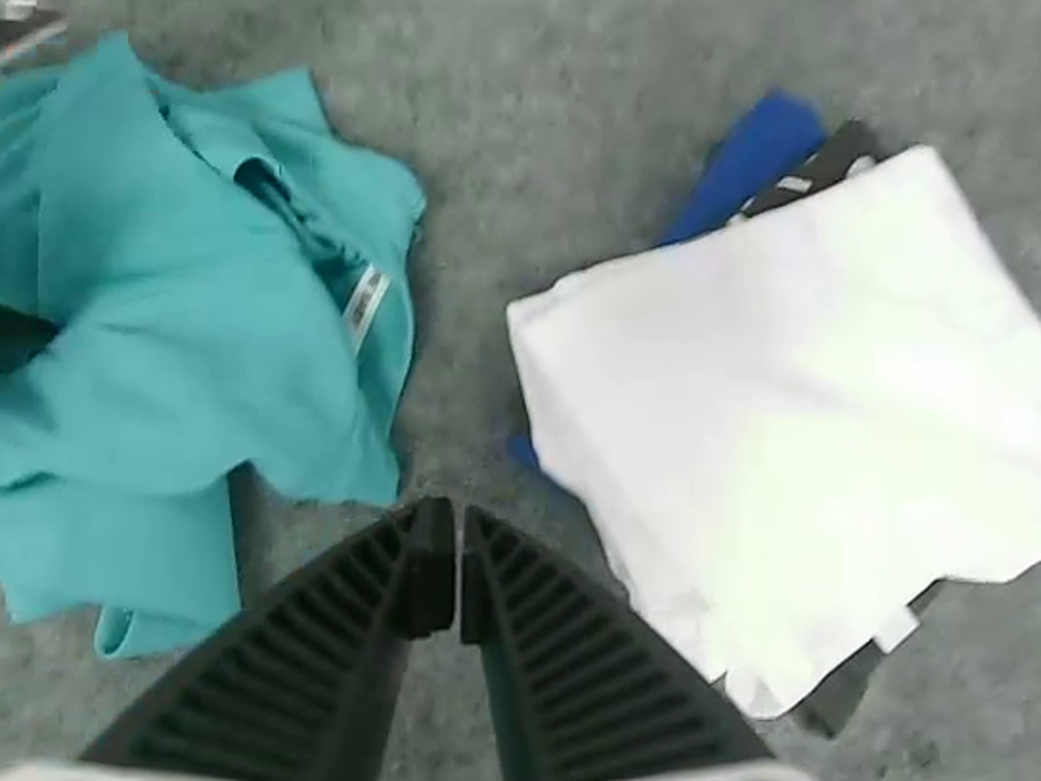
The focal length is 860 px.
- Across, is the folded white shirt at 802,425 bigger than 40 centimetres? Answer yes or no.
- No
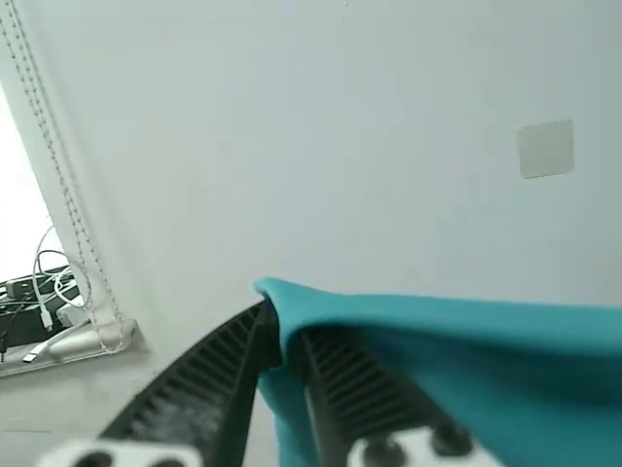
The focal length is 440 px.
- Across, is the small plate at 544,147 bigger than 2.7 centimetres? Answer yes or no.
- Yes
